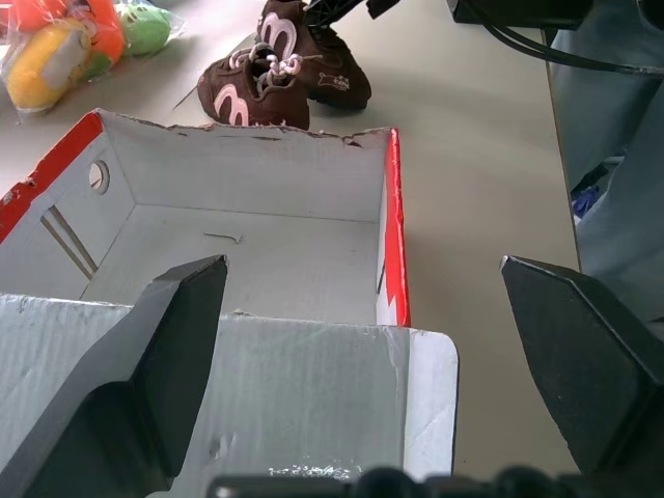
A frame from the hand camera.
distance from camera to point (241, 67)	34 centimeters
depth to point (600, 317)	7 centimeters
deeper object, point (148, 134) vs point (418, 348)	Point (148, 134)
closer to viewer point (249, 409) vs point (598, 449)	Point (598, 449)
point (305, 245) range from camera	27 centimeters
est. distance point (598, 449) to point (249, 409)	8 centimeters
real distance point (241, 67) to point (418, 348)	30 centimeters
